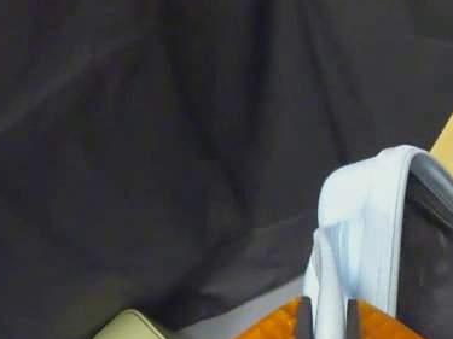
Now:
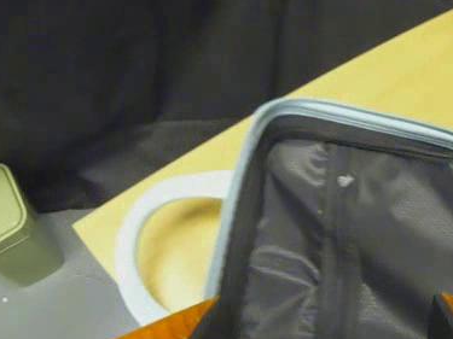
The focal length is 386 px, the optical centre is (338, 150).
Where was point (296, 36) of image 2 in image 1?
[351, 112]
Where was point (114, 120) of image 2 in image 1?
[217, 245]
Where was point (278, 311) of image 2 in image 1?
out of view
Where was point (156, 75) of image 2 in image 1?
[238, 197]
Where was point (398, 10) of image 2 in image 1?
[436, 65]
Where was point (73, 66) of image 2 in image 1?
[162, 225]
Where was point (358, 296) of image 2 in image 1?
out of view
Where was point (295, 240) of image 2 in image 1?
out of view
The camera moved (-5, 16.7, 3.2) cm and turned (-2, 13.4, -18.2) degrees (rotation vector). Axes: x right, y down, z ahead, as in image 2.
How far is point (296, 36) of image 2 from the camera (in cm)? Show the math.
Same point in image 1: (351, 112)
Lens distortion: too large to triangulate
Estimated depth ~ 95.6 cm
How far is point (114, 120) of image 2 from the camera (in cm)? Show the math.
Same point in image 1: (217, 245)
Lens distortion: too large to triangulate
Estimated depth ~ 72.6 cm
